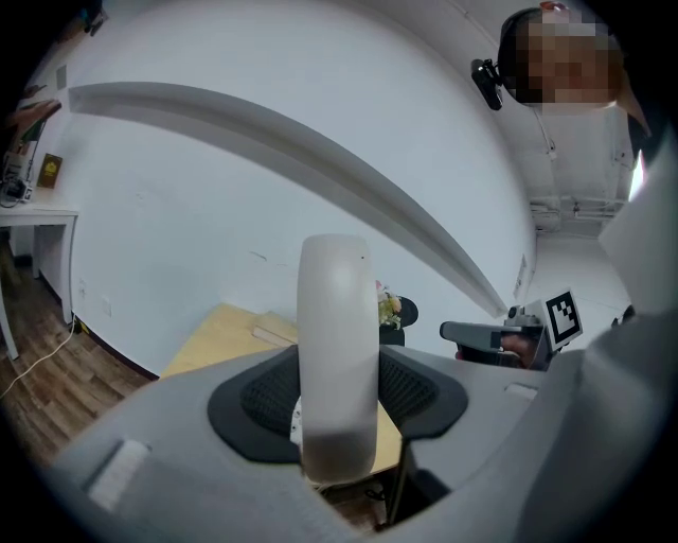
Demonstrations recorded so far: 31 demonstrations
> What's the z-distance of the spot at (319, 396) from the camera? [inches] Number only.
3.0
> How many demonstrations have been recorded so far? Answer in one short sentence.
So far, 31 demonstrations have been recorded.
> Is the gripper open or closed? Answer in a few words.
It looks closed.
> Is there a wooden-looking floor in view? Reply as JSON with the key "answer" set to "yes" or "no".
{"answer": "yes"}
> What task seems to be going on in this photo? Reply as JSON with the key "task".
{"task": "a person is using a hand-held gripper device over a table"}
